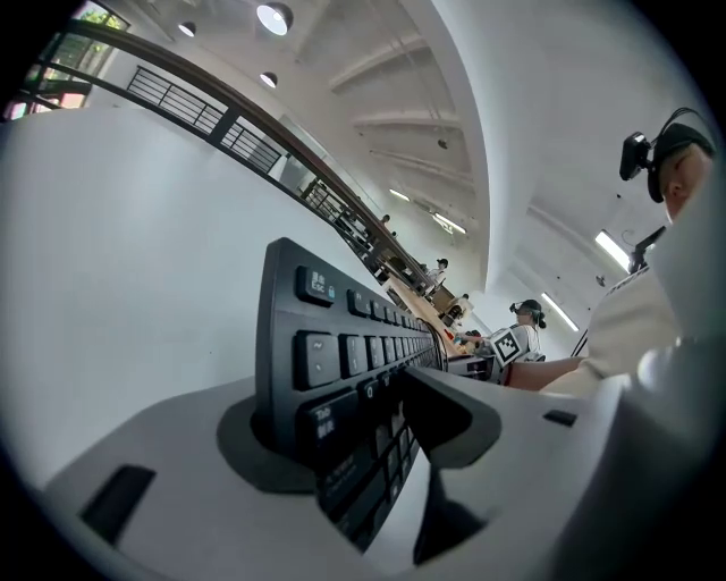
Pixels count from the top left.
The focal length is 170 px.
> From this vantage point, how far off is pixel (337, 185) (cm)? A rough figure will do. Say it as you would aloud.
eighty-four centimetres
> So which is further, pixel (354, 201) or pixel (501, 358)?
pixel (354, 201)
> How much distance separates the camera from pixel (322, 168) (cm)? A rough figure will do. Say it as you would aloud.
seventy-five centimetres
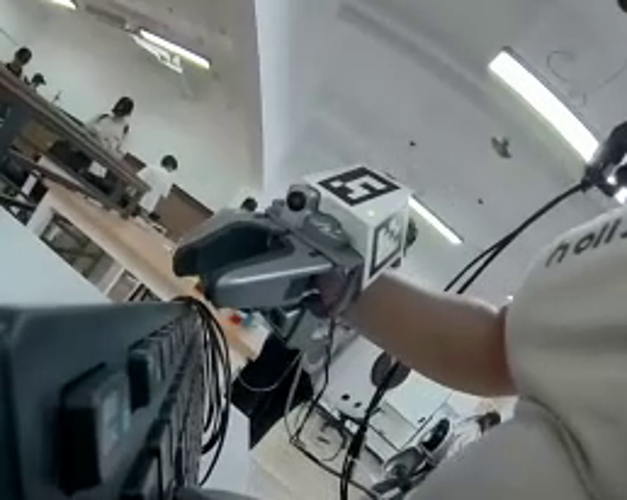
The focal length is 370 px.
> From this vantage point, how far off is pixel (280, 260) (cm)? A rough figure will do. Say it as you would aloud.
twenty-seven centimetres
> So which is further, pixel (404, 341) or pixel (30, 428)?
pixel (404, 341)
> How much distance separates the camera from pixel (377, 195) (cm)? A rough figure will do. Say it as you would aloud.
thirty-two centimetres
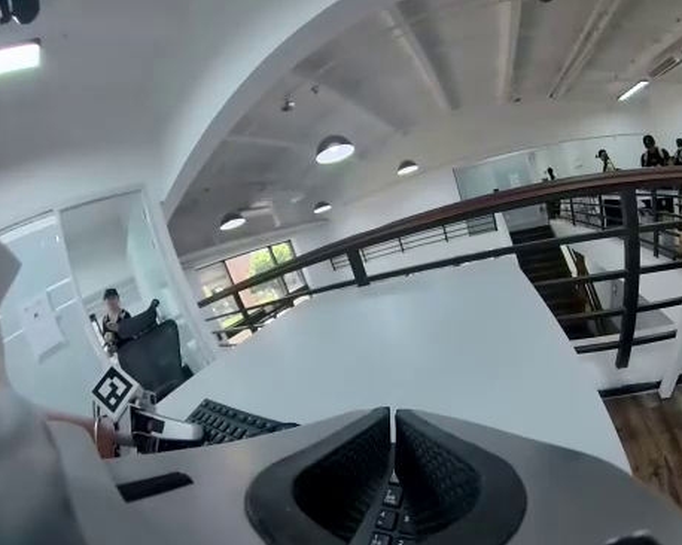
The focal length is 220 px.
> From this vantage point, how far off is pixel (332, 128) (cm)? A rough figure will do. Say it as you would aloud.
four hundred thirty centimetres
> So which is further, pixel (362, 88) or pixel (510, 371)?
pixel (362, 88)
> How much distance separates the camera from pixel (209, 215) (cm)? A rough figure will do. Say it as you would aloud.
four hundred seventy-eight centimetres
